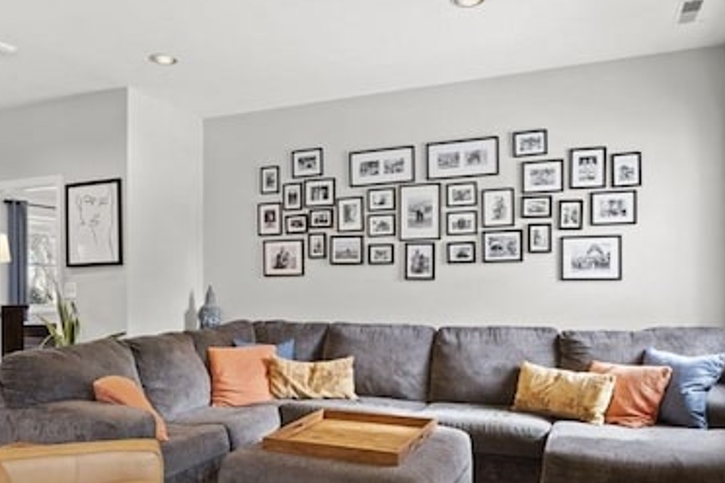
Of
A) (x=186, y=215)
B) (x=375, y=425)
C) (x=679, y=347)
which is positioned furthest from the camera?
(x=186, y=215)

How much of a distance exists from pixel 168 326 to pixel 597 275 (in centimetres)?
314

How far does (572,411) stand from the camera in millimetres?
3273

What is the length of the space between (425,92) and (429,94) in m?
0.03

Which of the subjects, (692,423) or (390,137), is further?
(390,137)

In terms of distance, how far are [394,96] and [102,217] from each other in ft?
7.64

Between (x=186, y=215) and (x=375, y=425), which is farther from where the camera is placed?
(x=186, y=215)

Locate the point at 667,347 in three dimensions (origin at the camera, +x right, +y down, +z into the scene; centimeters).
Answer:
(176, 63, 352)

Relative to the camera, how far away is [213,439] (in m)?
2.94

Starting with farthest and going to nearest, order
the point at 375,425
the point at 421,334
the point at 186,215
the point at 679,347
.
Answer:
the point at 186,215
the point at 421,334
the point at 679,347
the point at 375,425

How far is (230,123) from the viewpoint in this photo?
16.6ft

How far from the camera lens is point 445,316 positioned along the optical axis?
14.2ft

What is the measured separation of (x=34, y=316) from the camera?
6653 millimetres

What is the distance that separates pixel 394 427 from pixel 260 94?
2769mm

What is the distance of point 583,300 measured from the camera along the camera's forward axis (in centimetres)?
400

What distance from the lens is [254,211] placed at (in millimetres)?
4950

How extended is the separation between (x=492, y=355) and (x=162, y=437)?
6.92ft

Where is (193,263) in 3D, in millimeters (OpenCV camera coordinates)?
(-1424, 196, 4945)

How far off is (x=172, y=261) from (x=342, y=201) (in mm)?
1426

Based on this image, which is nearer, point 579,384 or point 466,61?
point 579,384

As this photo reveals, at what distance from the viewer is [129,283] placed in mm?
4193

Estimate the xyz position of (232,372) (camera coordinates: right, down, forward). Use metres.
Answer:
(-0.84, 0.86, 3.77)

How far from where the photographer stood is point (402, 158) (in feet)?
14.8
